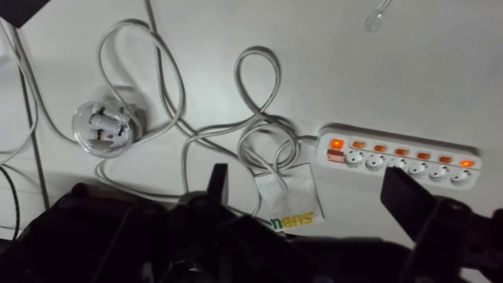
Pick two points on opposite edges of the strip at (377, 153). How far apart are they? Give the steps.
Actual span ~ 32.0 cm
Opposite edges: (317, 143), (480, 171)
Apparent span = sqrt((480 - 317)**2 + (171 - 143)**2) = 165 px
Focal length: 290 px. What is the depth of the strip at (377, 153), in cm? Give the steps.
Depth = focal length * actual span / apparent span = 290 * 32.0 / 165 = 56.2 cm
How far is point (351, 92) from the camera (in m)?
0.56
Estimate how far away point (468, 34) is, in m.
0.51
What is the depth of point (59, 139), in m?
0.66
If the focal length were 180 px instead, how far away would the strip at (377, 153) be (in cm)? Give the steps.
Depth = focal length * actual span / apparent span = 180 * 32.0 / 165 = 34.9 cm
